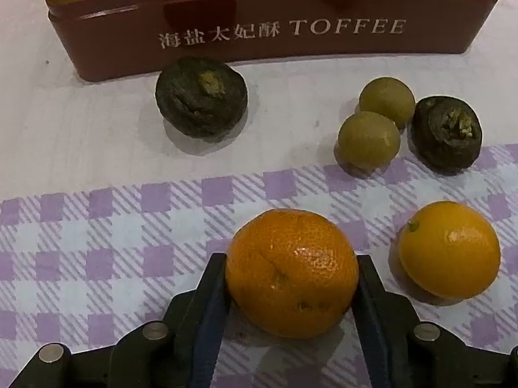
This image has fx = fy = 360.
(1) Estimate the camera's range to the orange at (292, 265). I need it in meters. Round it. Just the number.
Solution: 0.10
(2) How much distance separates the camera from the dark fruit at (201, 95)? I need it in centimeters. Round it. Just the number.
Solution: 13
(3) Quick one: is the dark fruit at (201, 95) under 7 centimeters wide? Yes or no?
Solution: yes
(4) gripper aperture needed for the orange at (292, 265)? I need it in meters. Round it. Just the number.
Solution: 0.04
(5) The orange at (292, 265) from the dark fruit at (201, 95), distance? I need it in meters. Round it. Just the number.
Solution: 0.07
